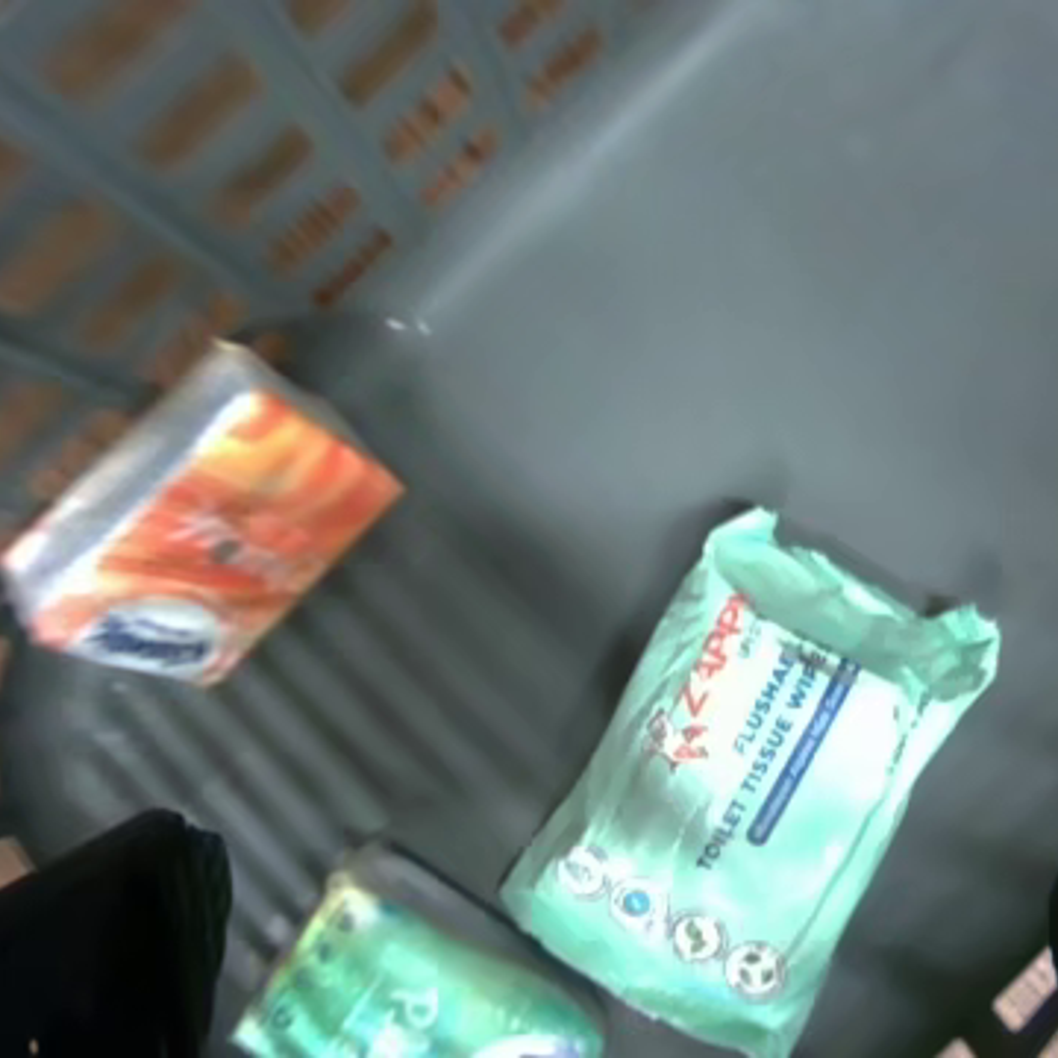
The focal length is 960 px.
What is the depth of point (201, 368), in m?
0.210
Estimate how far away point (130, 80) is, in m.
0.152
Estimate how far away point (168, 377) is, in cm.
21.1
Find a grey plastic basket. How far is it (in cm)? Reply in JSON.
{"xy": [924, 268], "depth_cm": 25.3}
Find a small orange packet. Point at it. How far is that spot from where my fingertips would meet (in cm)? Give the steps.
Where the fingertips would meet: at (621, 870), depth ≈ 9.5 cm
Small orange packet: at (186, 542), depth ≈ 21.0 cm
Forward = object depth - fingertip depth = 21.0 - 9.5 = 11.5 cm
Right of the fingertips ≈ -9.7 cm
Down from the fingertips ≈ -3.2 cm
Total distance = sqrt(forward^2 + right^2 + down^2) = sqrt(11.5^2 + (-9.7)^2 + (-3.2)^2) = 15.4 cm
